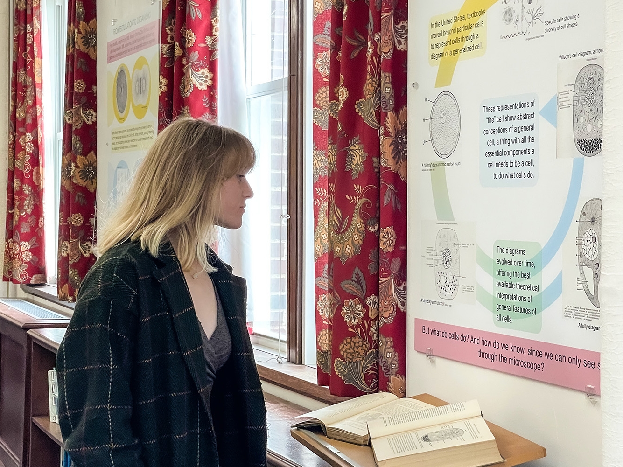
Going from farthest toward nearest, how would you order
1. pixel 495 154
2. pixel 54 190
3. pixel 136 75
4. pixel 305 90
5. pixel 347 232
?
pixel 54 190 → pixel 136 75 → pixel 305 90 → pixel 347 232 → pixel 495 154

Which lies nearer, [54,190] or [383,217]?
[383,217]

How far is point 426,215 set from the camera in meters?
1.69

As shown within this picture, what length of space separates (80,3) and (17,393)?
6.35 ft

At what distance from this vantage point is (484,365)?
5.05 ft

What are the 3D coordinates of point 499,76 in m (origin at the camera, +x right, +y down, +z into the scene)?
(0.41, -0.35, 1.50)

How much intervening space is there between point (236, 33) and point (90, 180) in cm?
131

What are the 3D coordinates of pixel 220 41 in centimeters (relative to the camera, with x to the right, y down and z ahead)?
(-35, -74, 267)

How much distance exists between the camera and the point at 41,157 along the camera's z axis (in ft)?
13.7

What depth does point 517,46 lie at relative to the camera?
1.46 meters

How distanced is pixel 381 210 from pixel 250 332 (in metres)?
1.16

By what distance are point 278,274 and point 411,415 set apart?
125 centimetres

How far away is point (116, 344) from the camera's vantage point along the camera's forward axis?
55.3 inches

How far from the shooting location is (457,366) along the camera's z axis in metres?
1.62

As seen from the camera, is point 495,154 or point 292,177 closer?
point 495,154

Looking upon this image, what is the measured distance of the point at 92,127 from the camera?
3.55m

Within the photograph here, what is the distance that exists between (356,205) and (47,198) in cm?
318

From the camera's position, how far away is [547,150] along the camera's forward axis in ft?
4.61

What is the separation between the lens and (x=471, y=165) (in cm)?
157

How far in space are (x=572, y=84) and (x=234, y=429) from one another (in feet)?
3.52

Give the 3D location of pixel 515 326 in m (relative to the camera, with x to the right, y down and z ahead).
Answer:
(0.44, 0.20, 1.47)

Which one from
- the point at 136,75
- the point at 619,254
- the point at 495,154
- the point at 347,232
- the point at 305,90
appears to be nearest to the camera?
the point at 619,254
